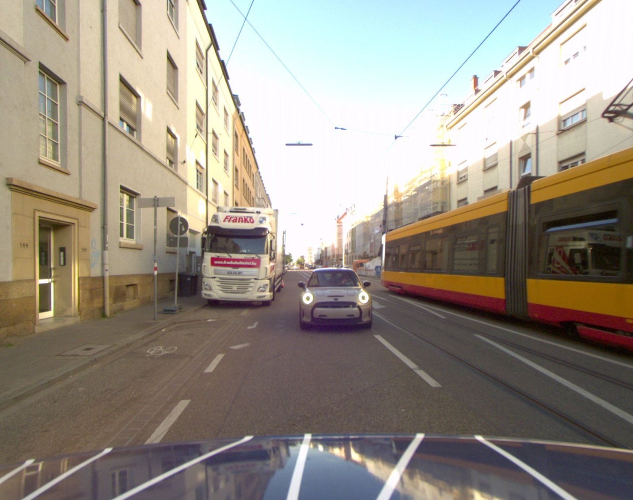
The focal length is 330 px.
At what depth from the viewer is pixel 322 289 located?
9.50m

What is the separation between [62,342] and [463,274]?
10145 mm

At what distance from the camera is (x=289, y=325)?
9086mm

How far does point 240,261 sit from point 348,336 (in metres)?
5.38

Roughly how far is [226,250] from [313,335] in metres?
5.48

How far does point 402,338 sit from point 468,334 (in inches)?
65.7

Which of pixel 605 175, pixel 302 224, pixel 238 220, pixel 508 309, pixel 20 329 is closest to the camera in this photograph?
pixel 605 175

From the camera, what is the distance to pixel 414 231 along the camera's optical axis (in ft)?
46.7

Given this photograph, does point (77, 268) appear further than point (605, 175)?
Yes

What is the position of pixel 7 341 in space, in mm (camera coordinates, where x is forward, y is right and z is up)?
(5833, -5651, -1662)

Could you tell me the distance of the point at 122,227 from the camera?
10.5 m

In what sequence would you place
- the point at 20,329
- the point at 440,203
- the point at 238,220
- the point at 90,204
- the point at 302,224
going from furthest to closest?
1. the point at 302,224
2. the point at 440,203
3. the point at 238,220
4. the point at 90,204
5. the point at 20,329

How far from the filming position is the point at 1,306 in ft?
18.8

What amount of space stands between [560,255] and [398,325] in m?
3.93

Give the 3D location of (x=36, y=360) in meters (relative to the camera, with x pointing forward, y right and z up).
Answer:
(5.26, -4.62, -1.82)

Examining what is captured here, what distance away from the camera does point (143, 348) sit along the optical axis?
6.53m

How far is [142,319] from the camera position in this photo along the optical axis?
9.50m

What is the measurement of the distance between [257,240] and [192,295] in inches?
214

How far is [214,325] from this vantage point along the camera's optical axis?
9101mm

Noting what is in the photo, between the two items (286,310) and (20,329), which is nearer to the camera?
(20,329)

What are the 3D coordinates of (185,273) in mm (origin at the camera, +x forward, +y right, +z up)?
(15946, -6377, -1160)

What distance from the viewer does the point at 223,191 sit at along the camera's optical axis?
24.9m

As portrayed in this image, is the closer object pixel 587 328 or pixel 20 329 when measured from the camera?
pixel 587 328
